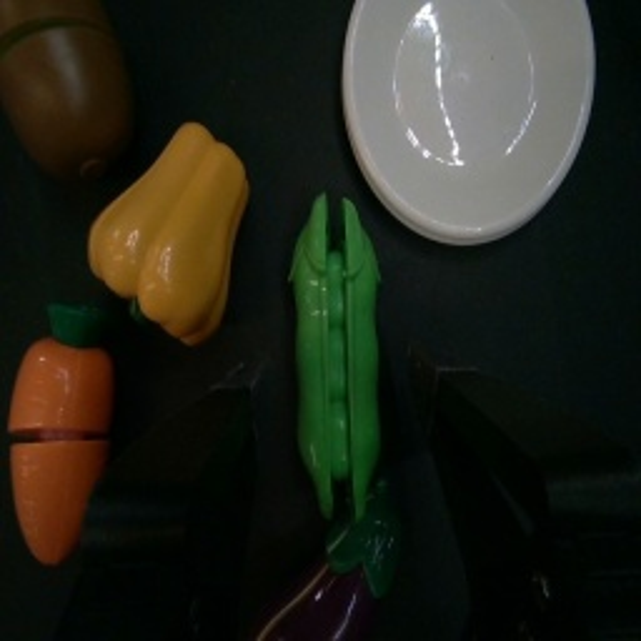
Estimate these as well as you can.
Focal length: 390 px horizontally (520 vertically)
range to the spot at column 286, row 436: 179 mm.
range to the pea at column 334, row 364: 156 mm.
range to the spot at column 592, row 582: 66 mm.
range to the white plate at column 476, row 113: 178 mm.
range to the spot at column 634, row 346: 176 mm.
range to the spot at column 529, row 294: 179 mm.
